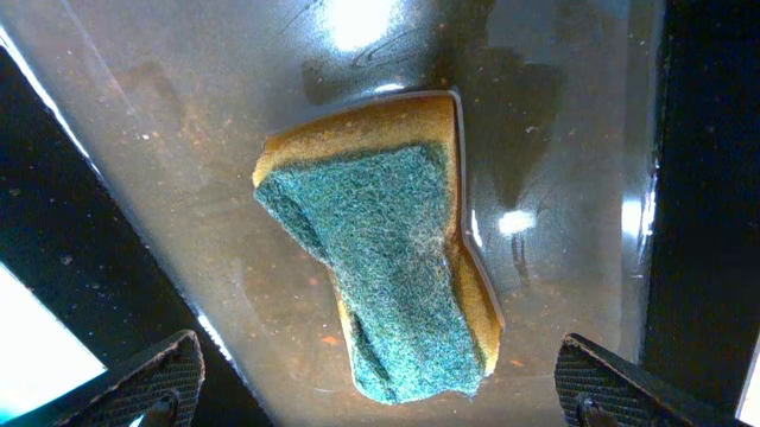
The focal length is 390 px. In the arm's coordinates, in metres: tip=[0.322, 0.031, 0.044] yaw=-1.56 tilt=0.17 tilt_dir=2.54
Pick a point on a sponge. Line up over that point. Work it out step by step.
Sponge: at (386, 248)
Where the gripper would land: (382, 303)
Error right in the picture ≈ 0.001 m
Error up in the picture ≈ 0.019 m
Picture right, in the arm's axes = (cos(yaw), sin(yaw)) = (cos(-1.56), sin(-1.56)) = (0.011, -1.000)
Picture up, in the arm's axes = (-sin(yaw), cos(yaw)) = (1.000, 0.011)
Move = error right × picture right + error up × picture up = 0.001 × (0.011, -1.000) + 0.019 × (1.000, 0.011) = (0.019, -0.001) m
Target = tip + move = (0.322, 0.031) + (0.019, -0.001) = (0.341, 0.030) m
Distance to move = √(0.019² + (-0.001)²) = 0.019 m
Lined up before moving (within 0.02 m)? 0.019 < 0.02, so yes
